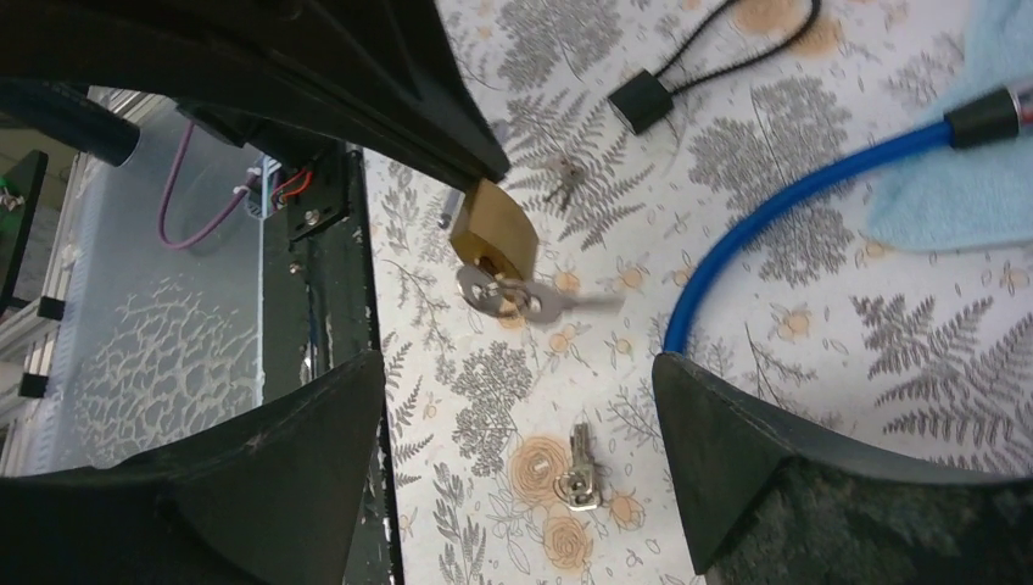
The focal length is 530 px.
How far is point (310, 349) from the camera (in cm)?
43.3
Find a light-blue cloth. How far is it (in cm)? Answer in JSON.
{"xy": [951, 204], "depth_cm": 24.0}
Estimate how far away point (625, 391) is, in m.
0.302
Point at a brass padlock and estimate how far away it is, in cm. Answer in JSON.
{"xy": [492, 238], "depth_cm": 15.0}
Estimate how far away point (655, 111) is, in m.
0.338
